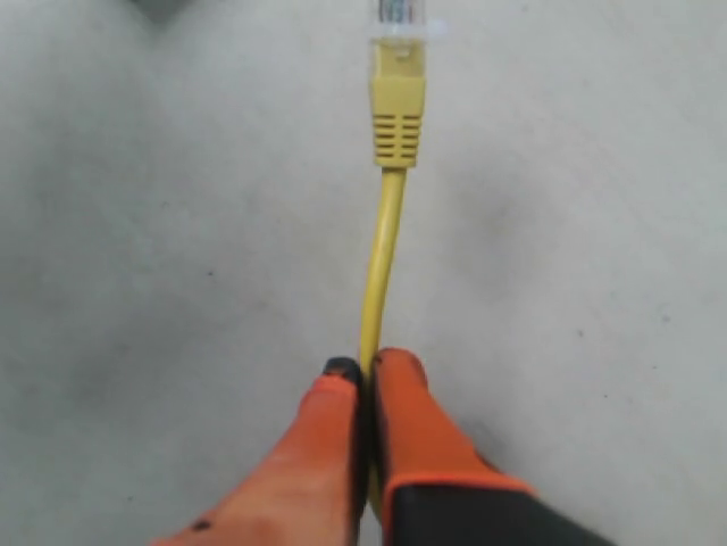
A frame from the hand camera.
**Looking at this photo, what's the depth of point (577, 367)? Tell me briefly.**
About 16.2 centimetres from the camera.

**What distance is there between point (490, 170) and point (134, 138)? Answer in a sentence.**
My estimate is 10.7 centimetres.

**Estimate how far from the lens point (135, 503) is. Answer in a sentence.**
It's 16.6 centimetres away.

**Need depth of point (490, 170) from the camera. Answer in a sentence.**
It's roughly 16.5 centimetres from the lens.

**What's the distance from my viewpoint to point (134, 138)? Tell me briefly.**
17.0 centimetres from the camera.

